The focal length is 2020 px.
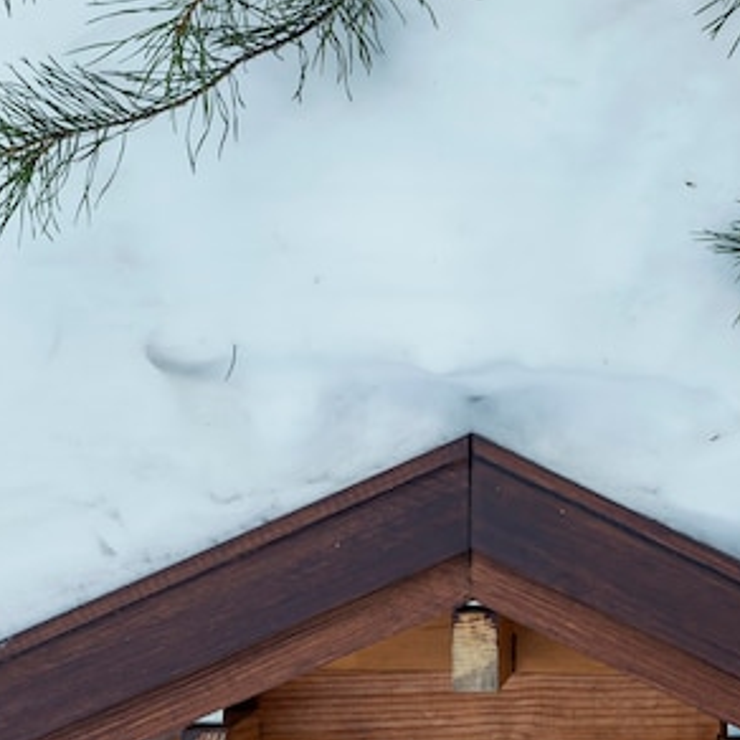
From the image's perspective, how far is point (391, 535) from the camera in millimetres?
1777

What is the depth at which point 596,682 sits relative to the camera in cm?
207

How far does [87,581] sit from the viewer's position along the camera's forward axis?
6.10 feet

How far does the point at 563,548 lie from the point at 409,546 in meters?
0.14

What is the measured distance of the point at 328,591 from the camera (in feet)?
5.86

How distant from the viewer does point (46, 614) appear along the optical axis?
1.85 metres

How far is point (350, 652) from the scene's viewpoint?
1.90 m

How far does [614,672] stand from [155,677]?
515mm

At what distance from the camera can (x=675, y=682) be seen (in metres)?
1.82

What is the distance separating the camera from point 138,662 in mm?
1809

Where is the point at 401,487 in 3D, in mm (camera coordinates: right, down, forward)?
(28, 104, 1779)

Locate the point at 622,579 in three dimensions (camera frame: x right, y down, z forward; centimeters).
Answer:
(22, 18, 175)

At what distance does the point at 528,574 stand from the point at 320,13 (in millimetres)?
570

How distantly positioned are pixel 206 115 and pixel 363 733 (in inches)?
26.2

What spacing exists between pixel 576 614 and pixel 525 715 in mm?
304

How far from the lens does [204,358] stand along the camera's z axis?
191 centimetres

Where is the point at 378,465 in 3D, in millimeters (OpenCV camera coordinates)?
(8, 86, 1822)

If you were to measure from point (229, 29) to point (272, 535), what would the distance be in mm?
485
